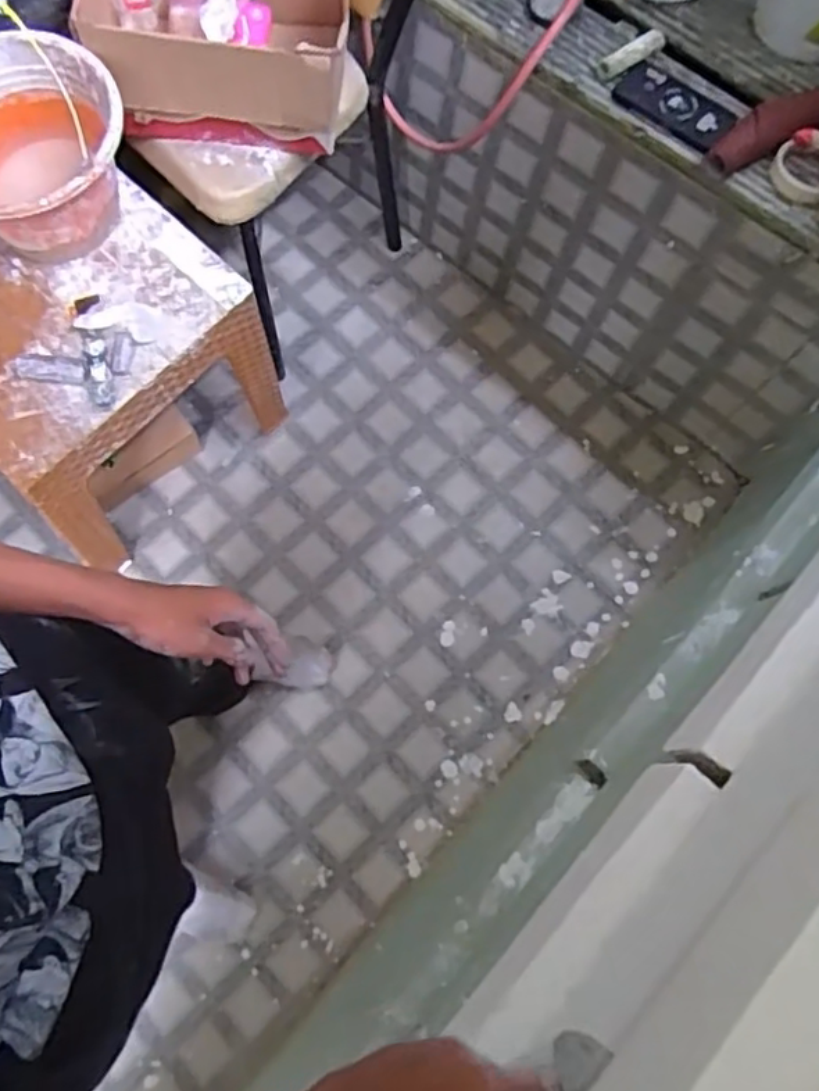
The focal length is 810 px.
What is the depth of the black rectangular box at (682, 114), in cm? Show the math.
Endpoints: (623, 74), (723, 135)
Real size ≈ 16.6 cm
Size in pixels = √((723 - 623)² + (135 - 74)²) = 117 px
Distance = focal length × real size / size in pixels = 810 × 16.6 / 117 = 114.9 cm
